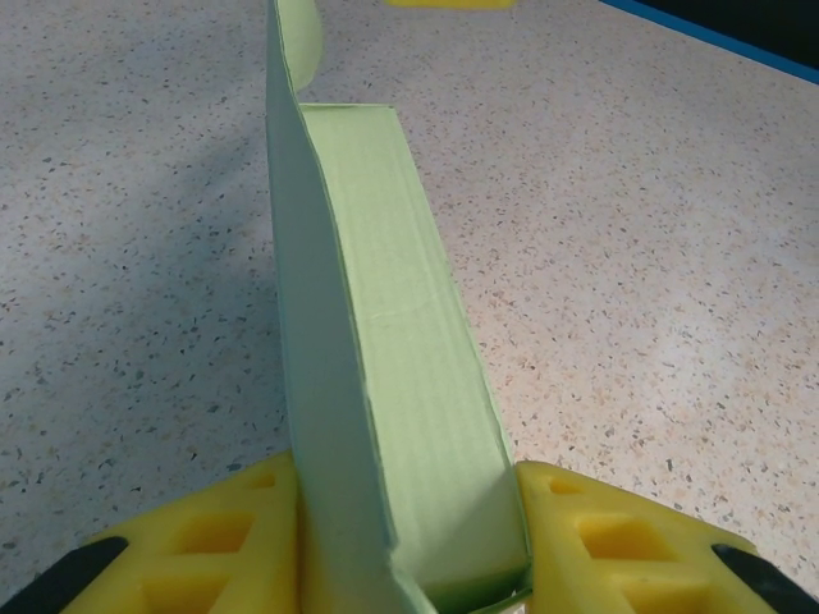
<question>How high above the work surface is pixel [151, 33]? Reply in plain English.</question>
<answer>Pixel [151, 33] is 0 millimeters above the work surface.</answer>
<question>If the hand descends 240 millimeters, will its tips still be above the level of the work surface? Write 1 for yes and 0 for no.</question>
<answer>0</answer>
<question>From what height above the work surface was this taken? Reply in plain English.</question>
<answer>The camera is 198 millimeters above the work surface.</answer>
